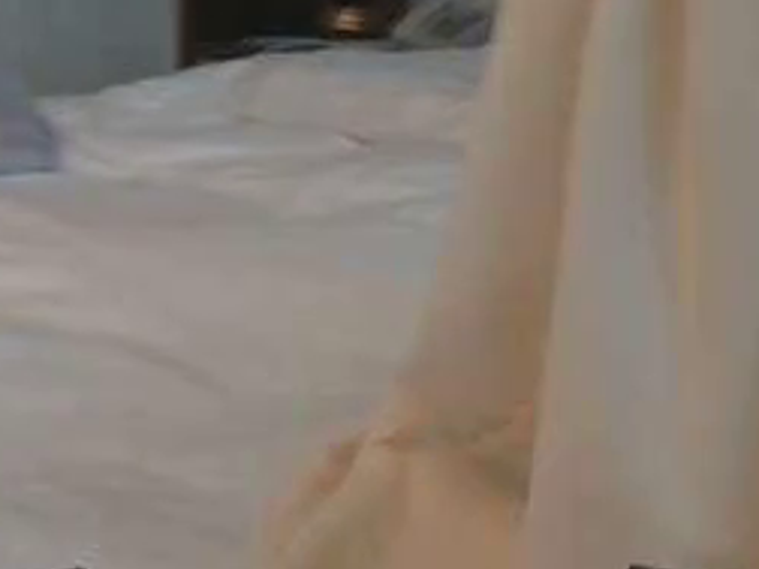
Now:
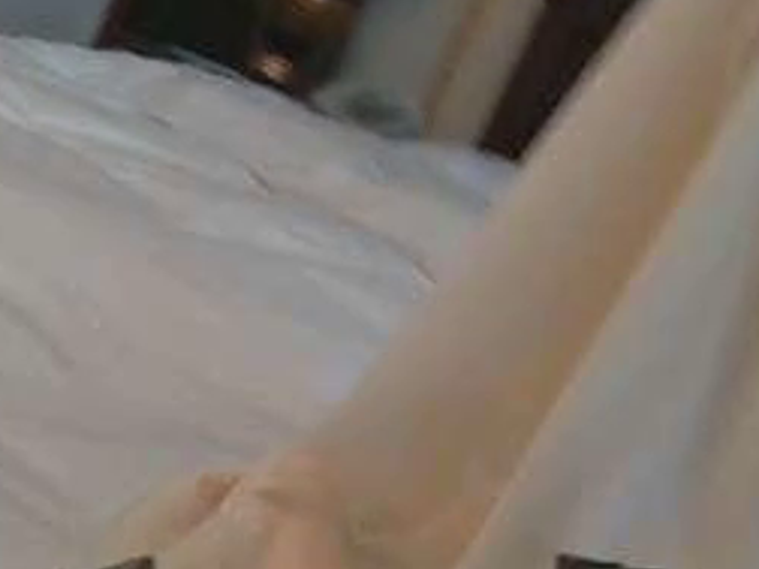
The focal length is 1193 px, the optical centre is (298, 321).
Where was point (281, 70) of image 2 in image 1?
[355, 19]
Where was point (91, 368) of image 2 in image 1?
[228, 379]
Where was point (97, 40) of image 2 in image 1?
[179, 59]
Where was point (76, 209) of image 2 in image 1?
[181, 238]
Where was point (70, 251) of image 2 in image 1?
[184, 279]
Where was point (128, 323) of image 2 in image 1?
[252, 326]
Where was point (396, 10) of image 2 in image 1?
out of view
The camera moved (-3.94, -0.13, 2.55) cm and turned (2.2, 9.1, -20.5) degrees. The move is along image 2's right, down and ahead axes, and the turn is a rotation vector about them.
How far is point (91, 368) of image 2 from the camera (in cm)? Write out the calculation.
Match in image 1: (228, 379)
Lens distortion: small
With the camera's turn undone = (228, 379) rotated by (-2.2, -9.1, 20.5) degrees = (13, 363)
Shift in x = 13 − 91 = -78 px
Pixels from centre = 13 − 298 = -285 px
Depth = (focal length × move right − pixels from centre × move ahead) / shift = (1193 × (-3.94) − (-285) × 2.55) / (-78) = (-4700.42 − (-726.75)) / (-78) = -3973.67 / (-78) = 50.9 cm
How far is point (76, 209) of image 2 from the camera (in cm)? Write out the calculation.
Match in image 1: (181, 238)
Lens distortion: small
With the camera's turn undone = (181, 238) rotated by (-2.2, -9.1, 20.5) degrees = (19, 211)
Shift in x = 19 − 76 = -57 px
Pixels from centre = 19 − 298 = -279 px
Depth = (focal length × move right − pixels from centre × move ahead) / shift = (1193 × (-3.94) − (-279) × 2.55) / (-57) = (-4700.42 − (-711.45)) / (-57) = -3988.97 / (-57) = 70.0 cm
